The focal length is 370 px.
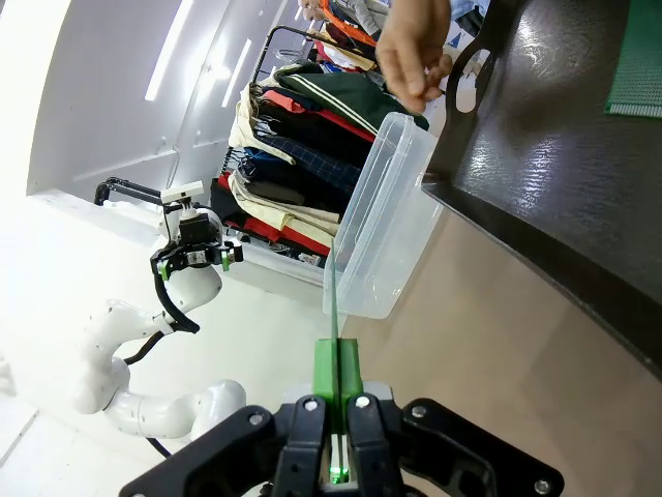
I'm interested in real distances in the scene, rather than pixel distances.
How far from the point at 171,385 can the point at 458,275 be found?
2.088 meters

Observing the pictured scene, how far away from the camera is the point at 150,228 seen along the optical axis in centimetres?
191.8

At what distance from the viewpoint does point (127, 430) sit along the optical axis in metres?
0.734

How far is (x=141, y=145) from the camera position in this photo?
2.969m

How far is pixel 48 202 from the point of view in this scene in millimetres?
1680

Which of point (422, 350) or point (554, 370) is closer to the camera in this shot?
point (554, 370)

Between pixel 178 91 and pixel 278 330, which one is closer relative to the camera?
pixel 278 330

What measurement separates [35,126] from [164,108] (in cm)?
181.8

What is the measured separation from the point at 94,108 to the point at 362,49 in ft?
7.327

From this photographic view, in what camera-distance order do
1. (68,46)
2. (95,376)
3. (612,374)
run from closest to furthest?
(612,374) → (95,376) → (68,46)

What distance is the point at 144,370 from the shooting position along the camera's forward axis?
1990 millimetres

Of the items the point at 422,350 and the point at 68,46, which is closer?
the point at 422,350

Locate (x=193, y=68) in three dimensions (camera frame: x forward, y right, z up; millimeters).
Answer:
(3364, -1439, 1957)

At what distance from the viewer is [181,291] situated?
0.735 metres

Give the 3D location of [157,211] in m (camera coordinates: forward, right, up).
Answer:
(2.136, -1.083, 0.281)

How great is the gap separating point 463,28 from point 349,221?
4.899 ft

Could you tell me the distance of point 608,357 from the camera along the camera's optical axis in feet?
0.591

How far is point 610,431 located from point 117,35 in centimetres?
277.3

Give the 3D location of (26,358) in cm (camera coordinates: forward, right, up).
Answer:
(200.8, -225.2, -74.9)

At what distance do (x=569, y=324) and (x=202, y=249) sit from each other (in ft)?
1.753

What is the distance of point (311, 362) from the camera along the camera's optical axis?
6.418 feet

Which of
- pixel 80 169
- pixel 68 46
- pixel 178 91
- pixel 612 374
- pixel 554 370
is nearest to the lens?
pixel 612 374

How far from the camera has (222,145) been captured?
5.448 metres
